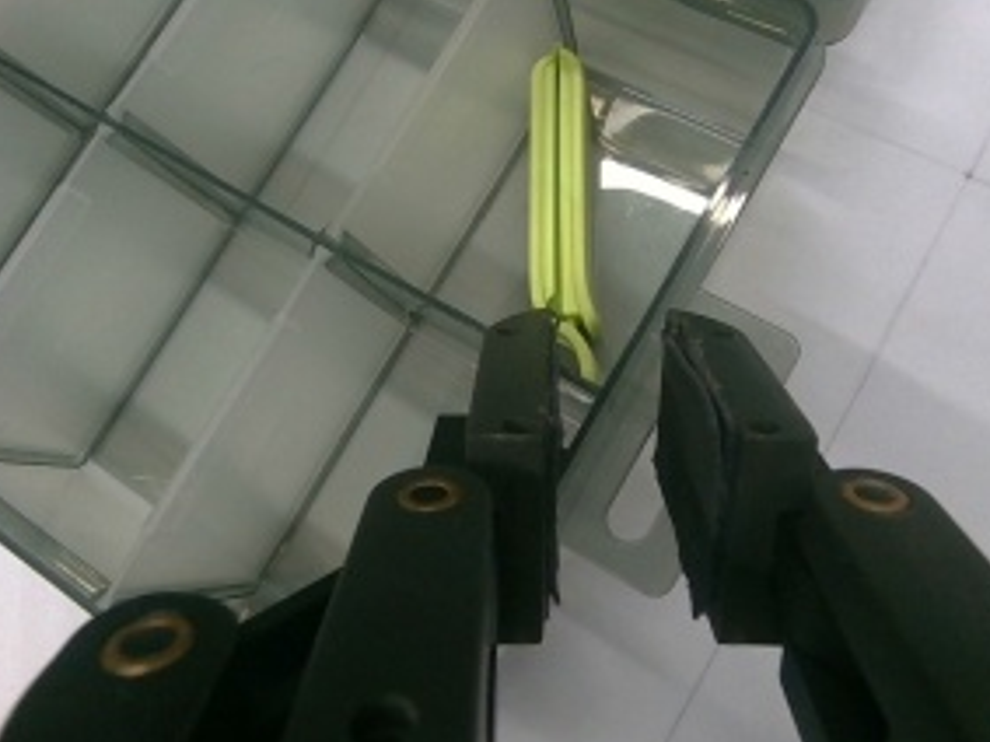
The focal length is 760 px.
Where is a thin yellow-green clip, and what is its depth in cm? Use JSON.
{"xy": [557, 85], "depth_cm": 14.4}
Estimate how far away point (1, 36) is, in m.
0.152
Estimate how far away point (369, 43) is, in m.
0.170
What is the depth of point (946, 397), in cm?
13.3
